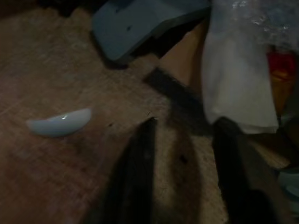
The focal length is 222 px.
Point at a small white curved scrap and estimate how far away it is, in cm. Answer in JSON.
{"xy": [59, 123], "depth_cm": 13.0}
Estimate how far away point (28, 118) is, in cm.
12.9
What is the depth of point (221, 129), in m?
0.097
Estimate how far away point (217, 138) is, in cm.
10.0
